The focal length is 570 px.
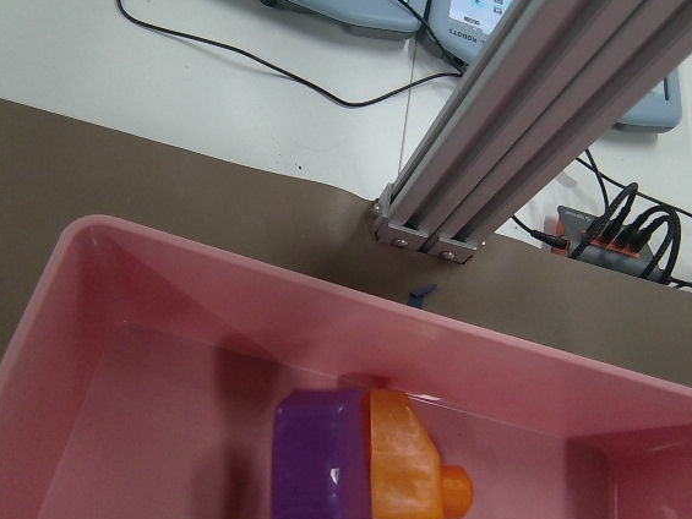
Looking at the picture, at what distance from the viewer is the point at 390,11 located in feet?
1.867

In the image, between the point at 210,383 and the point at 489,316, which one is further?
the point at 489,316

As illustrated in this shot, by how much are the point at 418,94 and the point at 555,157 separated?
32.9cm

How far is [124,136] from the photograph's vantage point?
0.355 meters

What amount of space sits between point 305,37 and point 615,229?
34.8 centimetres

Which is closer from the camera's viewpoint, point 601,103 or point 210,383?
point 601,103

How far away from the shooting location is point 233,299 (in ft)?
0.851

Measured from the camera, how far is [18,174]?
1.074ft

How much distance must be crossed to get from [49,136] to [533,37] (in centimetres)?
27.9

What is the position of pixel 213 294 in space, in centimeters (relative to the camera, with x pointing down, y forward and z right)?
(1.6, 25.8, -6.0)

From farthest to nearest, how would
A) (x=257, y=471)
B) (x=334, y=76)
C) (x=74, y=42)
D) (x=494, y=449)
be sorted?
(x=334, y=76)
(x=74, y=42)
(x=494, y=449)
(x=257, y=471)

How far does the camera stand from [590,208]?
57.5cm

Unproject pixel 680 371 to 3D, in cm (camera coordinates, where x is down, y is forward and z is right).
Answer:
(7.8, 39.1, 23.1)

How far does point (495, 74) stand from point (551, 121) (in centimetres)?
3.9

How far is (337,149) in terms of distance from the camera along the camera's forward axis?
1.721 ft

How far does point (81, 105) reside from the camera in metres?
0.475

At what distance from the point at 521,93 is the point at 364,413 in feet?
0.559

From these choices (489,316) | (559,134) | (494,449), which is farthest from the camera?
(489,316)

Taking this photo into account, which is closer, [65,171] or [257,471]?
[257,471]

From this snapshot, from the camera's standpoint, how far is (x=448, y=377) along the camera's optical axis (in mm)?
296

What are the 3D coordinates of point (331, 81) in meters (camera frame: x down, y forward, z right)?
(-0.173, 0.555, -0.014)

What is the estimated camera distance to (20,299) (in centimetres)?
29.9

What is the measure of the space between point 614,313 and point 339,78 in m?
0.332
